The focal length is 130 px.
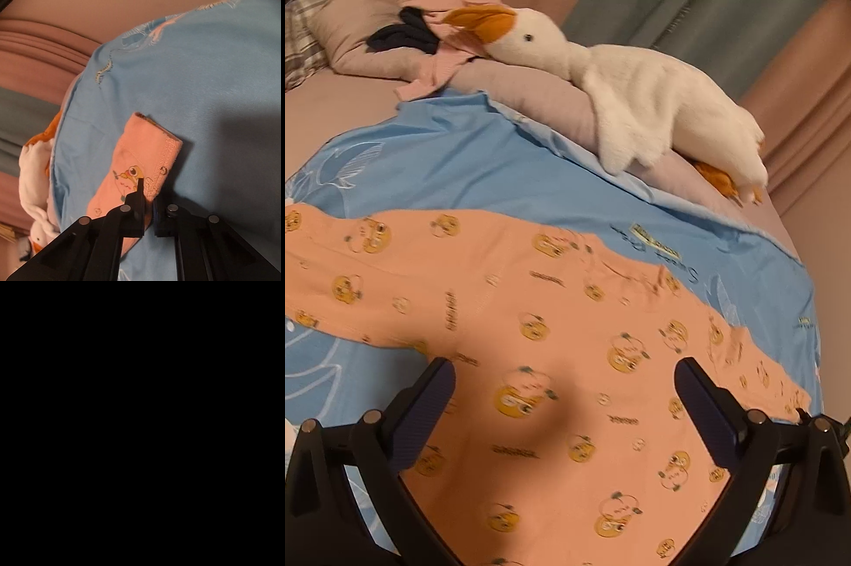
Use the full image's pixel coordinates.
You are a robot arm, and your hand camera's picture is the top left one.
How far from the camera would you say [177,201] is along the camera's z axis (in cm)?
10.0

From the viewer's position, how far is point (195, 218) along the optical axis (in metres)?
0.070

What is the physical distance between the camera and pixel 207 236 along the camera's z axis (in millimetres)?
56

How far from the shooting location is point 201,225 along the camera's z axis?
64mm

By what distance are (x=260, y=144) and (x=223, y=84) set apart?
2.32 inches

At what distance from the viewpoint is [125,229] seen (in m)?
0.067

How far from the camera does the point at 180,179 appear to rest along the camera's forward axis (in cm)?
10.4

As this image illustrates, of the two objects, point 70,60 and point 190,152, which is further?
point 70,60

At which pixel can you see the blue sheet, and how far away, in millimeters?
(222, 75), 91 millimeters

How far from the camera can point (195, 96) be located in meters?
0.110

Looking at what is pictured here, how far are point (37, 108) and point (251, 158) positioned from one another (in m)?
1.378

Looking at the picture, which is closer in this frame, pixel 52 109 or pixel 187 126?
pixel 187 126

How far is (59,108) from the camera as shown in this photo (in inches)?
40.31

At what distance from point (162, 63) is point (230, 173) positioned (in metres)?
0.161

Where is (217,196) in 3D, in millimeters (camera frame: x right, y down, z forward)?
(53, 38, 75)

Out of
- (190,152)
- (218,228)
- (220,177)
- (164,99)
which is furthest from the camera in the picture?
(164,99)

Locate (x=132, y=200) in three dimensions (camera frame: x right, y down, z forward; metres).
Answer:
(-0.007, 0.045, 0.094)

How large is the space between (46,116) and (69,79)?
0.387 m
